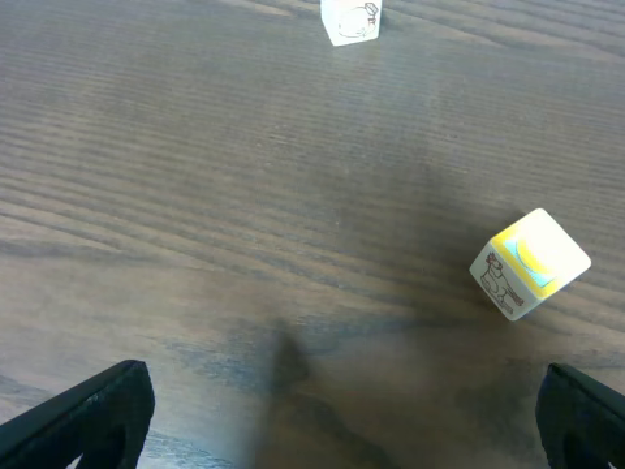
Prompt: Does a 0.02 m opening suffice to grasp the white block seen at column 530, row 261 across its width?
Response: no

